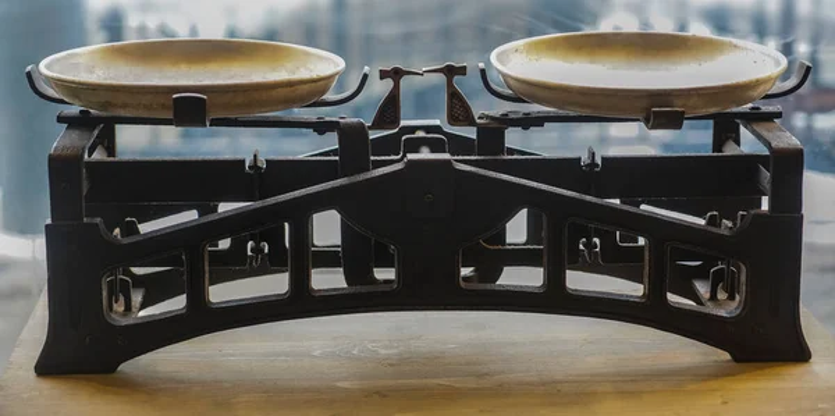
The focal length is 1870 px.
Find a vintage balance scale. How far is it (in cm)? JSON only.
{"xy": [422, 194], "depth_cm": 124.9}
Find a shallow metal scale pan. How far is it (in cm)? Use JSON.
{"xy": [191, 73], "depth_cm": 139.5}
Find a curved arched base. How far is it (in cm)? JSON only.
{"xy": [430, 256], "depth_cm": 126.6}
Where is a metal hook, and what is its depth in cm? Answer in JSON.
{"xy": [344, 95], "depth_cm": 138.5}
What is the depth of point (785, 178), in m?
1.27
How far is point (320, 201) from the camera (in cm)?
124.8
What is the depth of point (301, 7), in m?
1.65
